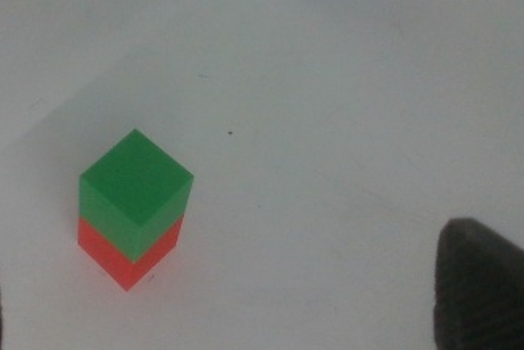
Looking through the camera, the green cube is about 0.418 meters away.
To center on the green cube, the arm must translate left.
